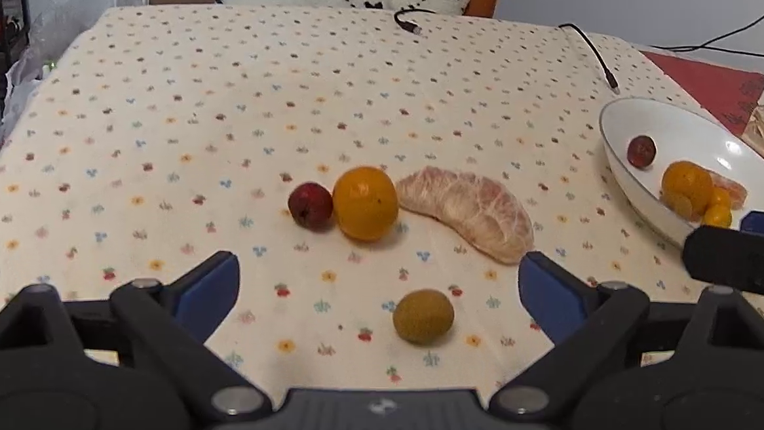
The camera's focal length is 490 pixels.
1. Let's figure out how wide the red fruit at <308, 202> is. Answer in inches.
I'd say 1.0 in.
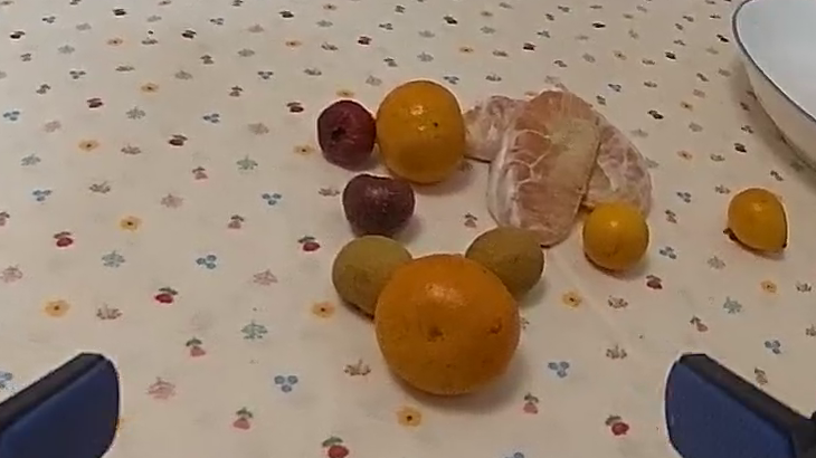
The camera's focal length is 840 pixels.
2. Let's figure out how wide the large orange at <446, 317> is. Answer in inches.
I'd say 1.7 in.
